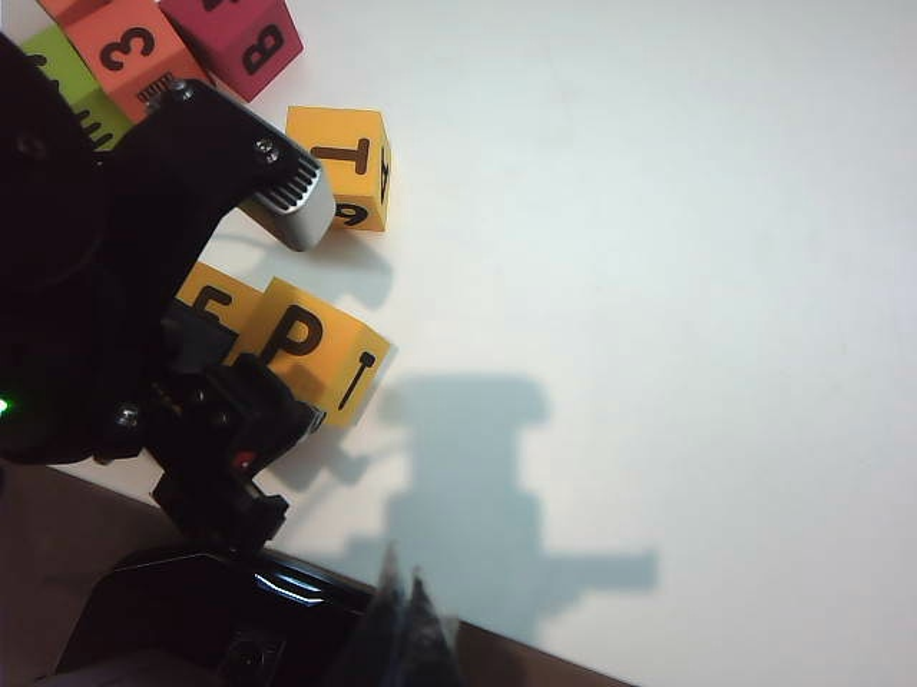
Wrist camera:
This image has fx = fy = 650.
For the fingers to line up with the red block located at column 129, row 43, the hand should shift 19cm left.
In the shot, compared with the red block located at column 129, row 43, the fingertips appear lower.
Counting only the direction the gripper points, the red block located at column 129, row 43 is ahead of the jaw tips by 33cm.
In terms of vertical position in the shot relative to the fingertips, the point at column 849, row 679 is further down.
